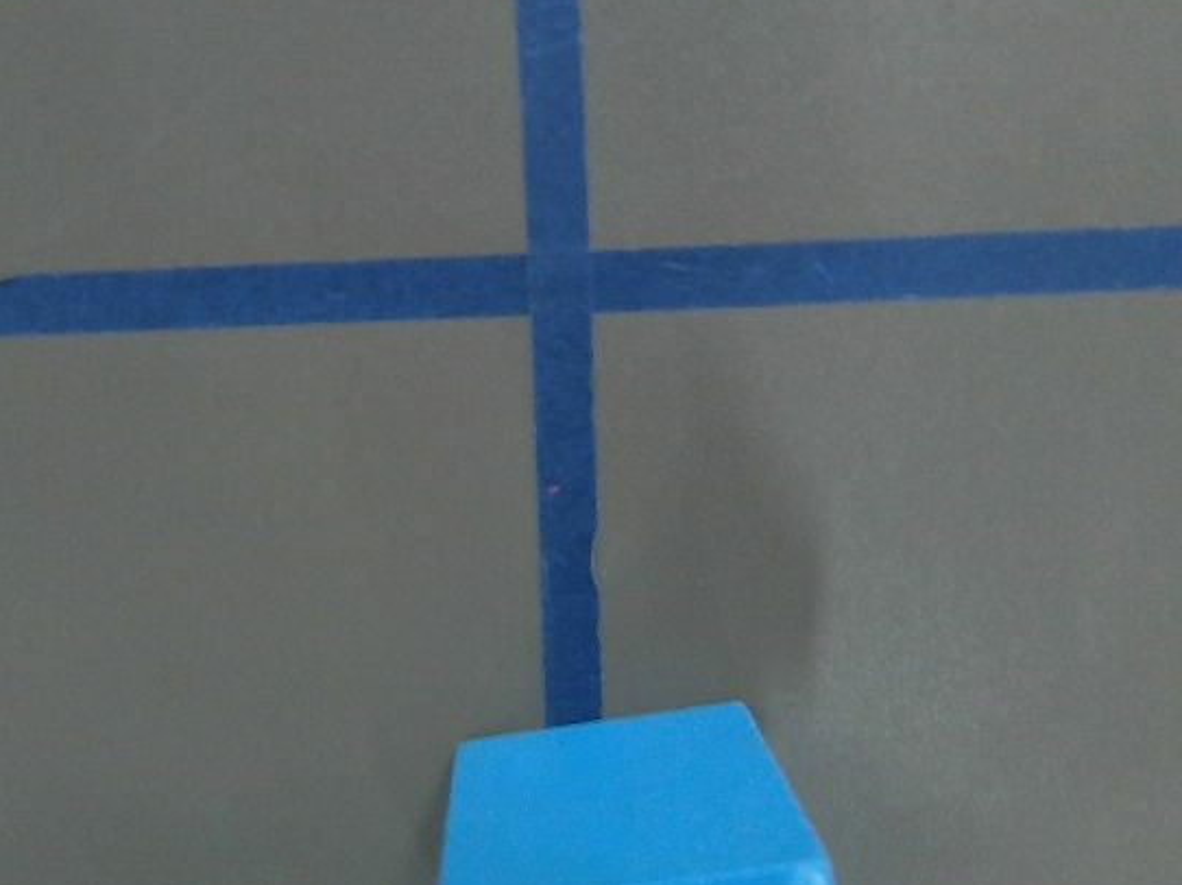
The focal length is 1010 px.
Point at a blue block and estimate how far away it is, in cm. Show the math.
Pixel: (626, 838)
Edges: (445, 827), (812, 827)
Size in pixels = 812 - 445 = 367 px
Real size ≈ 5.0 cm
Distance = focal length · real size / size in pixels = 1010 · 5.0 / 367 = 13.8 cm
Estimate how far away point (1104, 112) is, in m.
0.16
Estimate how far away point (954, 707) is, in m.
0.17
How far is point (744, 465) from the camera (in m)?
0.17
